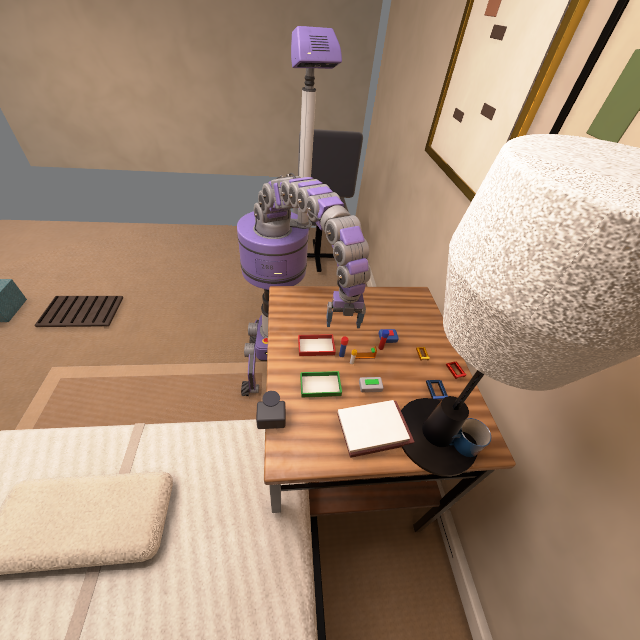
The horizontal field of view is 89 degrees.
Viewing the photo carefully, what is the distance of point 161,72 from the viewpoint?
3778 mm

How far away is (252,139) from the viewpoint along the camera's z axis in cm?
436.0

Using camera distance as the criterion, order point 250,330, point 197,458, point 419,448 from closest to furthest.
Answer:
point 419,448
point 197,458
point 250,330

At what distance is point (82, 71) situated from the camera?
3.71m

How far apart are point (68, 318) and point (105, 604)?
214.2 centimetres

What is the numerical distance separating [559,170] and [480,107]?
3.926 feet

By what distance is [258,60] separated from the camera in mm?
3780

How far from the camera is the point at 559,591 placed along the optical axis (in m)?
1.02

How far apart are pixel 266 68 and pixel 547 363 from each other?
4591 millimetres

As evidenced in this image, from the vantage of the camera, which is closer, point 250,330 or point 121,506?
point 121,506

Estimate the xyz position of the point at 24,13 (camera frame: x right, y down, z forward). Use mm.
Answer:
(-3023, -3136, 3345)

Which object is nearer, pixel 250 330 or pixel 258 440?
pixel 258 440

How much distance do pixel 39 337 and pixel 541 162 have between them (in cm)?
306.4

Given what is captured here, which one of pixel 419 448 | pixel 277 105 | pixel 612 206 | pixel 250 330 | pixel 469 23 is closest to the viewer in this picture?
pixel 612 206

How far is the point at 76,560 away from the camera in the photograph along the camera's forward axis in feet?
3.35

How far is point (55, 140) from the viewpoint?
13.665ft

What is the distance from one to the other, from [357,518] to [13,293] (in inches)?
115.84

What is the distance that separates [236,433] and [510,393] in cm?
112.2

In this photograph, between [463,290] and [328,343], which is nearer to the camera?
[463,290]

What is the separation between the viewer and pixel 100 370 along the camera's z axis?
86.90 inches

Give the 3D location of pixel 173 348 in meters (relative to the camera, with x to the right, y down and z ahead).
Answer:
(-1.080, 0.210, 2.411)

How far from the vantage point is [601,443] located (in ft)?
2.90

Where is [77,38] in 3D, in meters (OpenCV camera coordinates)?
(-2.605, -3.024, 3.512)
